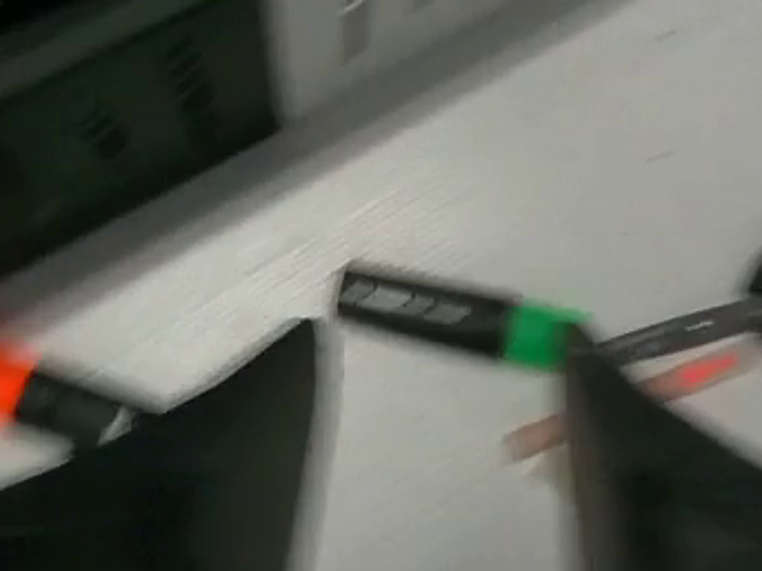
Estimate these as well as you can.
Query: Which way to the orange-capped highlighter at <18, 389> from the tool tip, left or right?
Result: Left.
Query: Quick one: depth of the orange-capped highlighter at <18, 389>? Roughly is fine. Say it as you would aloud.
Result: Thirty-two centimetres.
